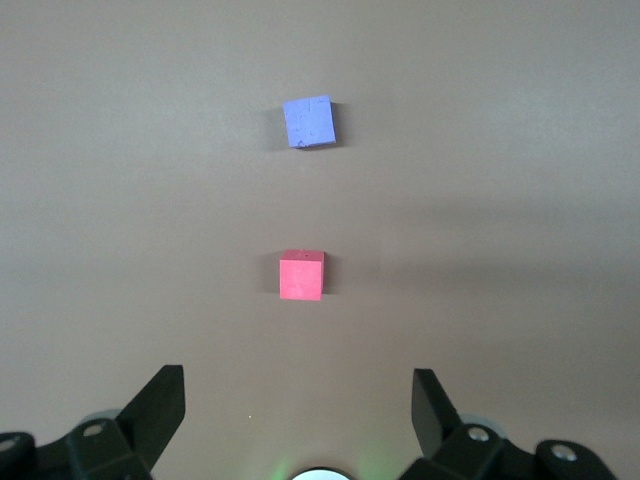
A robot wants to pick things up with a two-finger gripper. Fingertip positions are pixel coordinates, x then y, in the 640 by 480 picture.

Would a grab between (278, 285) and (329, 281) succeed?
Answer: Yes

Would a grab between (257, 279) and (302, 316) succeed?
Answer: No

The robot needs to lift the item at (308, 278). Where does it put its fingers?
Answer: [[276, 272], [329, 274]]

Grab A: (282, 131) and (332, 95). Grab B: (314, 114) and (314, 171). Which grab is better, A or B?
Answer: A

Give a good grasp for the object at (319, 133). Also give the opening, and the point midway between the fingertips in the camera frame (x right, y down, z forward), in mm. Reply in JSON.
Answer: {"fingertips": [[282, 128], [340, 119]], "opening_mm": 83, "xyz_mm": [-17, -168, 540]}

